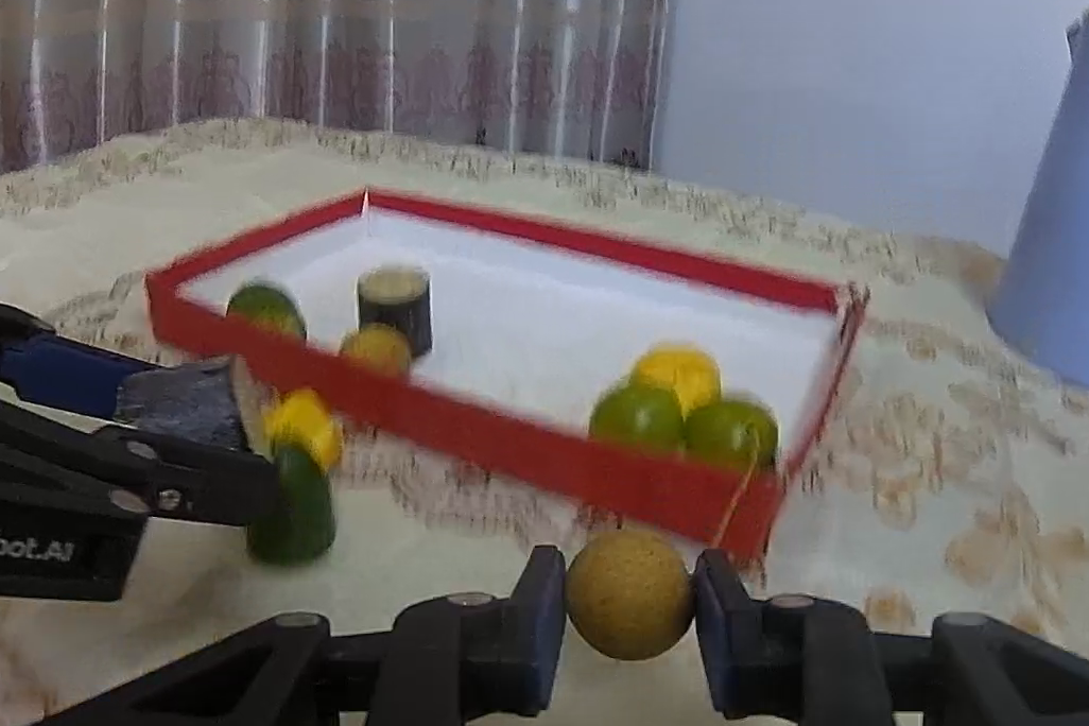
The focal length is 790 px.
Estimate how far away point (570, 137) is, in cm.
141.4
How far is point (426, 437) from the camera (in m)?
0.295
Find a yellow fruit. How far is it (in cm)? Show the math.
Position in the image: (627, 583)
Edge pixels: (629, 530), (629, 660)
Apparent size = 660 - 530 = 130 px
Actual size: about 2.3 cm
Distance = focal length * actual size / apparent size = 790 * 2.3 / 130 = 14.0 cm
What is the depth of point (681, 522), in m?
0.267
